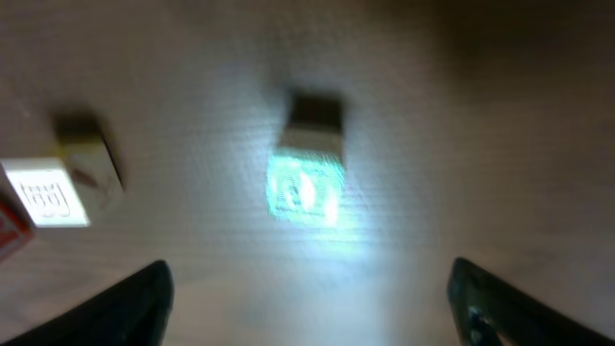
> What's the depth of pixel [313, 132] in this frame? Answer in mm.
147 millimetres
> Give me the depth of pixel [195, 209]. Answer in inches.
6.8 inches
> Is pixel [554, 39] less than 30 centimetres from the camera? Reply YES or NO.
YES
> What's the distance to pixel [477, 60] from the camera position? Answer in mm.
127 millimetres
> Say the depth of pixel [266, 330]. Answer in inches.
8.5 inches
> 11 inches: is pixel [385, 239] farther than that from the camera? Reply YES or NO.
NO
